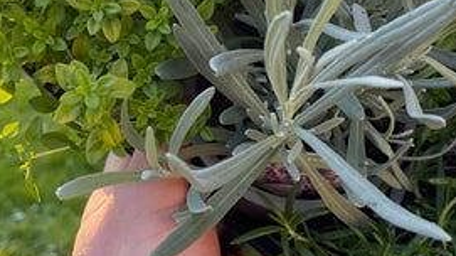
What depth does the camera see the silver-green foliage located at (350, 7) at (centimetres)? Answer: Approx. 37.1 cm
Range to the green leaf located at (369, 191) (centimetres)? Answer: Approx. 32.3 cm
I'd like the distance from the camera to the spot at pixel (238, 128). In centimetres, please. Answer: Approx. 37.9 cm
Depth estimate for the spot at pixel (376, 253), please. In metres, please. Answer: Approx. 0.388 m
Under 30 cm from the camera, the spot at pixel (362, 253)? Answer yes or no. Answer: No
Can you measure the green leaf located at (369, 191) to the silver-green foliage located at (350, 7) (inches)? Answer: Approx. 2.8 in
